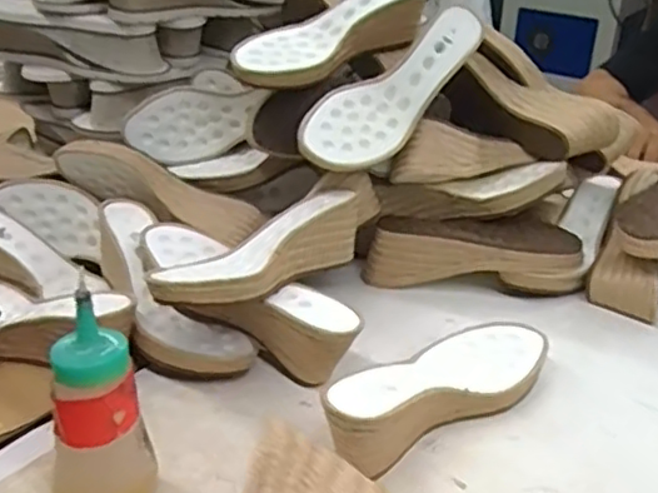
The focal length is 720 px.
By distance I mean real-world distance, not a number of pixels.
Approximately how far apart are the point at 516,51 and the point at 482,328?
32.2 centimetres

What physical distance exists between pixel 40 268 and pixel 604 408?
0.552 meters

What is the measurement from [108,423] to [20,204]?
0.423 metres

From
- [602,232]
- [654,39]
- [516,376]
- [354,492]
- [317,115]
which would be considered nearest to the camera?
[354,492]

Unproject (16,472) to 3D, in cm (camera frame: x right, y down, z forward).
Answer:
(-22.5, 16.3, 53.6)

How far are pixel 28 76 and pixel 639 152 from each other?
2.798 feet

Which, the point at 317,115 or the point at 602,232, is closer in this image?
the point at 317,115

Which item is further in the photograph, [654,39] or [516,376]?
[654,39]

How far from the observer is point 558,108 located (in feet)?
2.525

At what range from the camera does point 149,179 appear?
758mm

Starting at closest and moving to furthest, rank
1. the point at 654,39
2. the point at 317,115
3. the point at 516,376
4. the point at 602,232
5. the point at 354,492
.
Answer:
the point at 354,492
the point at 516,376
the point at 317,115
the point at 602,232
the point at 654,39

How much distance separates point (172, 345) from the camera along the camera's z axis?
62.7 centimetres

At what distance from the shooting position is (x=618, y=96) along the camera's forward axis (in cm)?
124.7

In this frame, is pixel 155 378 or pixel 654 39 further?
pixel 654 39

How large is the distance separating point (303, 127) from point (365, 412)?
1.008 ft

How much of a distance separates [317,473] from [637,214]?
0.566 meters

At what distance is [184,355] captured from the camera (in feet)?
2.052

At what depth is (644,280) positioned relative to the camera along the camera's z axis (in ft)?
2.292

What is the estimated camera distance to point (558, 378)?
62.0 cm

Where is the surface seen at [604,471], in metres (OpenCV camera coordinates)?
(0.204, 0.166, 0.533)

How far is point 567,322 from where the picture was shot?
70.1 cm

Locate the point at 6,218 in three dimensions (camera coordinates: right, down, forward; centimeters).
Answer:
(-33.2, -2.9, 75.9)

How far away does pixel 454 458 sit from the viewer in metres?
0.543
